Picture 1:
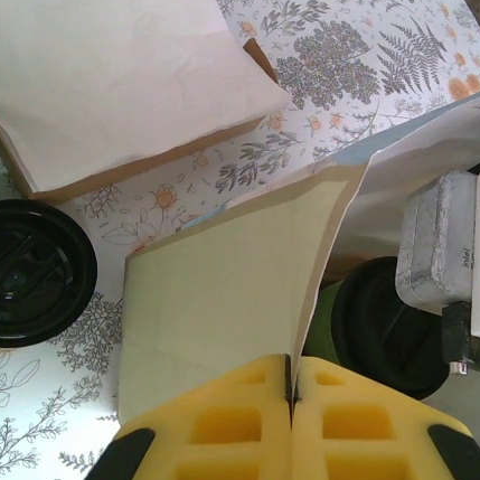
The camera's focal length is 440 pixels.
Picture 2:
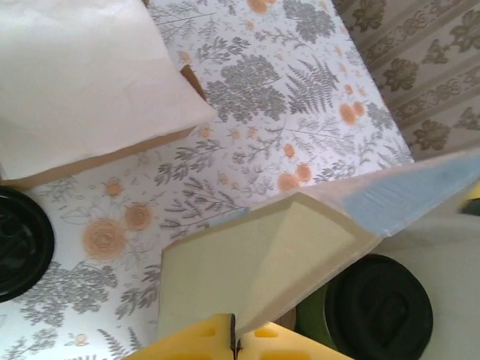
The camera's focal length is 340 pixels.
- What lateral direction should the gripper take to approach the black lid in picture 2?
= left
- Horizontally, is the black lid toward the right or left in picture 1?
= left
